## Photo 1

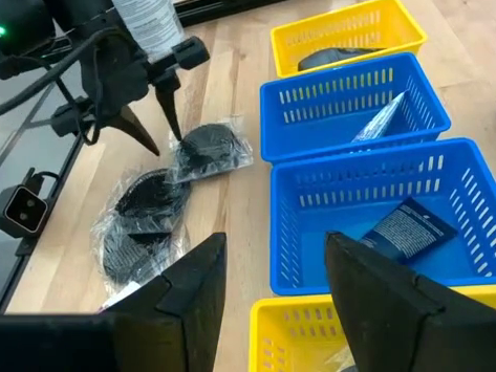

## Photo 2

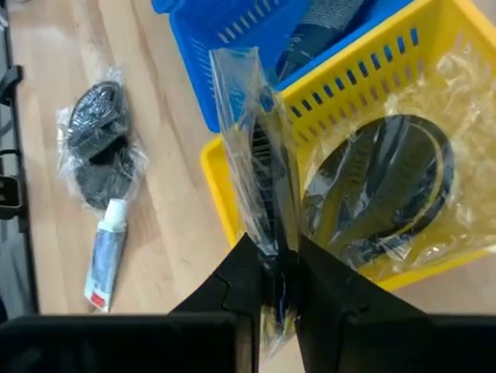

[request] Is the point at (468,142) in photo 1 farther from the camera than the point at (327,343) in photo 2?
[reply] yep
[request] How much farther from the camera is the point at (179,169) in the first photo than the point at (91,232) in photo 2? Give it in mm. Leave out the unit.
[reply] 59
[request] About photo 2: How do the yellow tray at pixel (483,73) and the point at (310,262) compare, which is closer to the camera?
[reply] point at (310,262)
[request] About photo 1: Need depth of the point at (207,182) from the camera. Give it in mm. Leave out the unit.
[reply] 375
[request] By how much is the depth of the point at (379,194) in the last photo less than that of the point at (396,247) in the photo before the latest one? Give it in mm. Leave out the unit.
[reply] 95
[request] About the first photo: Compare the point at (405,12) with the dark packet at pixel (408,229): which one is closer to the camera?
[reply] dark packet at pixel (408,229)
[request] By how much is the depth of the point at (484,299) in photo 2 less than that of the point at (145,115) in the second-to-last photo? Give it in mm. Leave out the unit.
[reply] 321
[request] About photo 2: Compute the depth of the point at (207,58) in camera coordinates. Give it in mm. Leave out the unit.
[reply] 244
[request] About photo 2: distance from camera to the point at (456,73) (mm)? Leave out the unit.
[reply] 163
